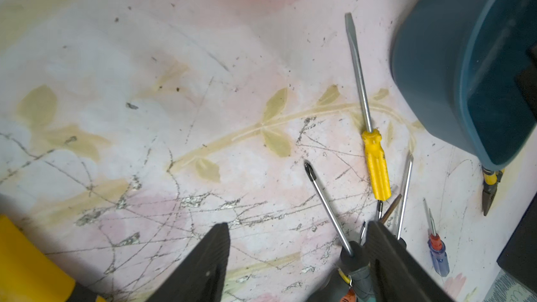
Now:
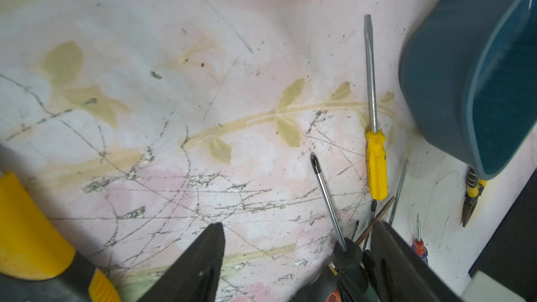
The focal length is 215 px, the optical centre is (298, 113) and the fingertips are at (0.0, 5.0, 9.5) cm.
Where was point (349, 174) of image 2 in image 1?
[349, 177]
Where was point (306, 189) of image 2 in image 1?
[304, 197]
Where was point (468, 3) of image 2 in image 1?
out of view
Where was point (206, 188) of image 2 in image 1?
[198, 208]
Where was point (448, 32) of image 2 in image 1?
[435, 20]
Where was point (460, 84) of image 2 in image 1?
[450, 76]
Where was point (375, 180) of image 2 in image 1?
[376, 181]
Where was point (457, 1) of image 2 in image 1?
out of view
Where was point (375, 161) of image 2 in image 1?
[374, 161]
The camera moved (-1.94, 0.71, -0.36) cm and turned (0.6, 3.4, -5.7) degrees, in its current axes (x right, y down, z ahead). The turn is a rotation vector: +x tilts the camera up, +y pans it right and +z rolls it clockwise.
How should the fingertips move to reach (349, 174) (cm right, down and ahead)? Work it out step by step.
In image 1: (349, 177)
Lens distortion: small
Without the rotation = (349, 177) rotated by (-0.6, -3.4, 5.7) degrees = (329, 183)
Parallax in x = 329 − 349 = -20 px
Pixels from centre = 329 − 298 = 31 px
Depth = (focal length × move right − pixels from centre × move ahead) ÷ parallax = (215 × (-1.94) − 31 × (-0.36)) ÷ (-20) = (-417.1 − (-11.16)) ÷ (-20) = -405.94 ÷ (-20) = 20.3 cm
Right of the camera ≈ 4.9 cm
Down from the camera ≈ 5.4 cm
From the fingertips = (right, down, depth) − fingertips = (4.9, 5.4, 20.3) − (0.0, 5.0, 9.5) = (4.9, 0.4, 10.8) cm
Between the fingers? no
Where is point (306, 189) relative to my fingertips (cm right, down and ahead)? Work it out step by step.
In image 1: (304, 197)
Lens distortion: small
Without the rotation = (304, 197) rotated by (-0.6, -3.4, 5.7) degrees = (283, 199)
Parallax in x = 283 − 306 = -23 px
Pixels from centre = 283 − 298 = -15 px
Depth = (focal length × move right − pixels from centre × move ahead) ÷ parallax = (215 × (-1.94) − (-15) × (-0.36)) ÷ (-23) = (-417.1 − 5.4) ÷ (-23) = -422.5 ÷ (-23) = 18.4 cm
Right of the camera ≈ 0.7 cm
Down from the camera ≈ 6.0 cm
From the fingertips = (right, down, depth) − fingertips = (0.7, 6.0, 18.4) − (0.0, 5.0, 9.5) = (0.7, 1.0, 8.9) cm
Between the fingers? no
